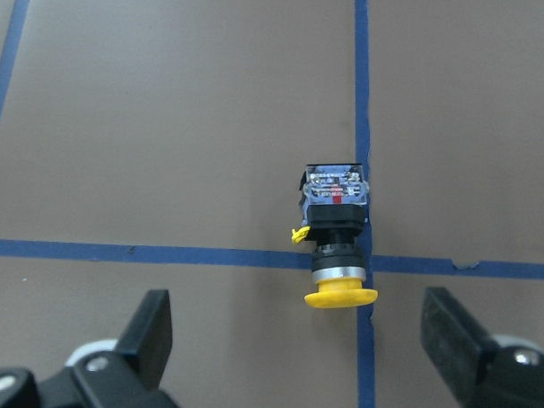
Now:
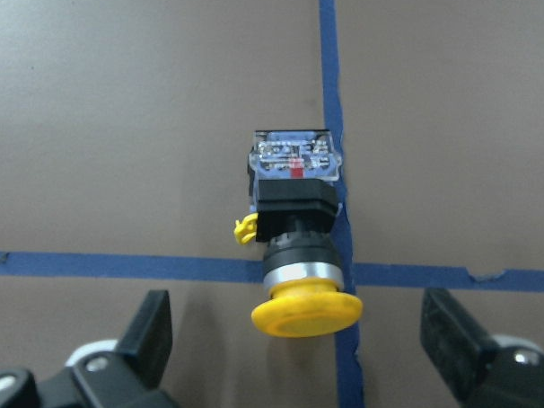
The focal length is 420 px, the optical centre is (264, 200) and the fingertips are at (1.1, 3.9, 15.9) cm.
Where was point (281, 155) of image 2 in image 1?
[326, 184]
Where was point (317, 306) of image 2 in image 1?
[349, 297]
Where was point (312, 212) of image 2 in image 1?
[347, 228]
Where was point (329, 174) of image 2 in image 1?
[359, 200]
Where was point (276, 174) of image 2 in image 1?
[322, 200]
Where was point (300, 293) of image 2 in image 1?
[339, 286]
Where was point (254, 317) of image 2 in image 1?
[306, 299]
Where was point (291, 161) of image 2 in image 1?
[333, 190]
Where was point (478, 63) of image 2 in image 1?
[484, 83]
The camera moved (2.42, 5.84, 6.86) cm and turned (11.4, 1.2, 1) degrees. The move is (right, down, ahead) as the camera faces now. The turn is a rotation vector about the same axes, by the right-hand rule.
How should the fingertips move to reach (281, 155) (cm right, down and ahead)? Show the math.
Match in image 1: (326, 184)
Lens distortion: small
Without the rotation = (326, 184) rotated by (-11.4, -1.2, -1) degrees = (318, 267)
Disparity in y = 267 - 155 = 112 px
Pixels from centre = 267 - 200 = 67 px
Depth = (focal length * move down - pixels from centre * move ahead) / disparity = (420 * 5.84 - 67 * 6.86) / 112 = (2452.8 - 459.62) / 112 = 1993.18 / 112 = 17.8 cm
Right of the camera = (x - centre x) * depth / focal length = (281 - 264) * 17.8 / 420 = 0.7 cm
Down from the camera = (y - centre y) * depth / focal length = (155 - 200) * 17.8 / 420 = -1.9 cm
Offset = (right, down, depth) - fingertips = (0.7, -1.9, 17.8) - (1.1, 3.9, 15.9) = (-0.4, -5.8, 1.9) cm
Between the fingers? no
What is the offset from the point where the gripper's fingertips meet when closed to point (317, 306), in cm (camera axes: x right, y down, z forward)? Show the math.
Match in image 1: (349, 297)
Lens distortion: small
Without the rotation = (349, 297) rotated by (-11.4, -1.2, -1) degrees = (348, 388)
Disparity in y = 388 - 306 = 82 px
Pixels from centre = 388 - 200 = 188 px
Depth = (focal length * move down - pixels from centre * move ahead) / disparity = (420 * 5.84 - 188 * 6.86) / 82 = (2452.8 - 1289.68) / 82 = 1163.12 / 82 = 14.2 cm
Right of the camera = (x - centre x) * depth / focal length = (317 - 264) * 14.2 / 420 = 1.8 cm
Down from the camera = (y - centre y) * depth / focal length = (306 - 200) * 14.2 / 420 = 3.6 cm
Offset = (right, down, depth) - fingertips = (1.8, 3.6, 14.2) - (1.1, 3.9, 15.9) = (0.7, -0.3, -1.7) cm
Between the fingers? yes
